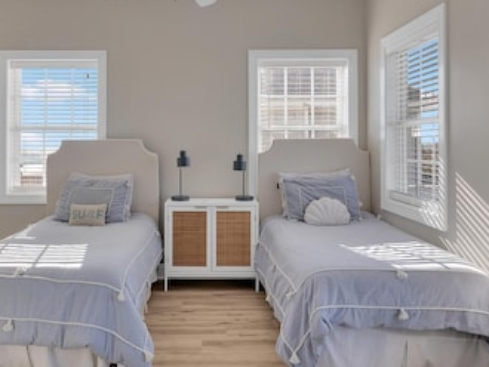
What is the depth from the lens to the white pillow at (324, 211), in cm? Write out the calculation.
Edge pixels: (303, 216), (351, 216)
Actual span across the line of sight ~ 38.5 cm
Span in the image = 351 - 303 = 48 px
Focal length ~ 470 px
Distance = focal length * actual span / span in the image = 470 * 38.5 / 48 = 377.0 cm
